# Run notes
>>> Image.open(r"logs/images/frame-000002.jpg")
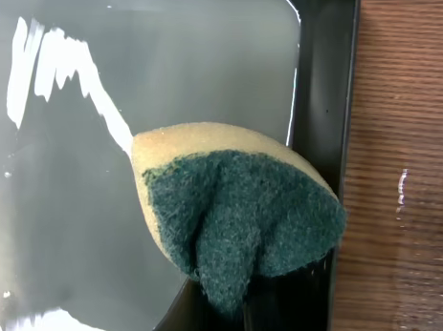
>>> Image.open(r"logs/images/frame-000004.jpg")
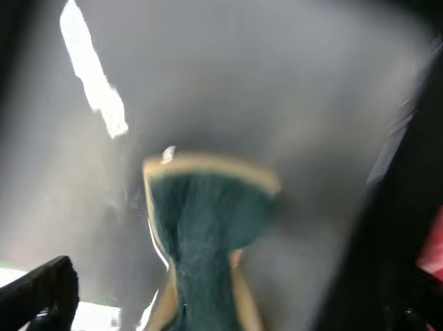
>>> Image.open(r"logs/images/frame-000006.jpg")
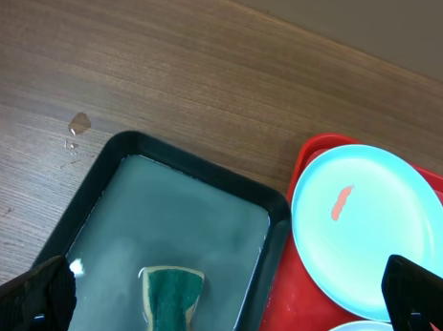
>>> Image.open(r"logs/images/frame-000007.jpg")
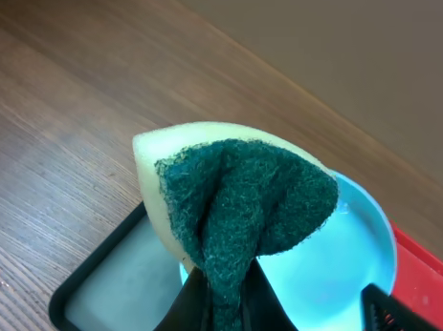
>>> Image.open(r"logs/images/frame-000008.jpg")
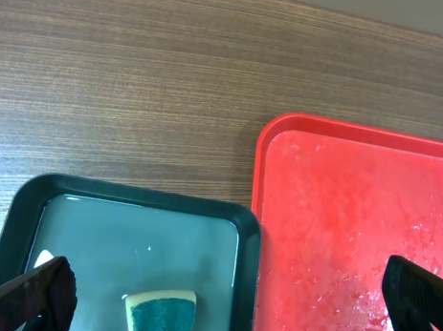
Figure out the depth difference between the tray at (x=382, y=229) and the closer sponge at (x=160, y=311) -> 8.5 cm
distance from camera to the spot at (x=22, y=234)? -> 23.8 cm
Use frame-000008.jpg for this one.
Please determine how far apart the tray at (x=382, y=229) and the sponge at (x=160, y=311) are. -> 23.2 cm
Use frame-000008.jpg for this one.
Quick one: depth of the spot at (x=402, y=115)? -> 36.6 cm
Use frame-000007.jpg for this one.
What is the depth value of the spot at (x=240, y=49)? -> 59.8 cm
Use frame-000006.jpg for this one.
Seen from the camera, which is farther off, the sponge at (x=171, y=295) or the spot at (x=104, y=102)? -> the spot at (x=104, y=102)
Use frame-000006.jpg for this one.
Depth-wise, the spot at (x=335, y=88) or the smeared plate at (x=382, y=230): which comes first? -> the smeared plate at (x=382, y=230)
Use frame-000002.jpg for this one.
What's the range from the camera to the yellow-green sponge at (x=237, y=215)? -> 8.1 cm
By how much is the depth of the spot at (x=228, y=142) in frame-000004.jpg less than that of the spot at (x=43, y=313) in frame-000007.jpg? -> 18.4 cm
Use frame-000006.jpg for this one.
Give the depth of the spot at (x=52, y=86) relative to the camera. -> 34.5 cm
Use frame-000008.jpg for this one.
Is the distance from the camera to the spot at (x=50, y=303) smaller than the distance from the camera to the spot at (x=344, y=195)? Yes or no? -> yes
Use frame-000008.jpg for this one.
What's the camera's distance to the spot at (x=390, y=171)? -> 33.7 cm
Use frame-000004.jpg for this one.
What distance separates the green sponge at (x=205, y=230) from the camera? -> 10.9 cm
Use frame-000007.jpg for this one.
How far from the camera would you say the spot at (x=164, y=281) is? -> 36.9 cm
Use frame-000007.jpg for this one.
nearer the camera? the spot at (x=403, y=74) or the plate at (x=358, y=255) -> the plate at (x=358, y=255)
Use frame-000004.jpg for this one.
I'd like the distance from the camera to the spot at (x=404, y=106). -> 13.9 cm
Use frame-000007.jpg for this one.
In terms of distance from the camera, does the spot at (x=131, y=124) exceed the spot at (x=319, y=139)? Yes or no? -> no
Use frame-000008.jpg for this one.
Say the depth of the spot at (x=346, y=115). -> 35.0 cm
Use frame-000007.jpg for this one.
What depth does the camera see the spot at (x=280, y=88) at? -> 58.1 cm
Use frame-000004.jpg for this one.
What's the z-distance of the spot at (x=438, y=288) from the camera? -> 6.9 cm
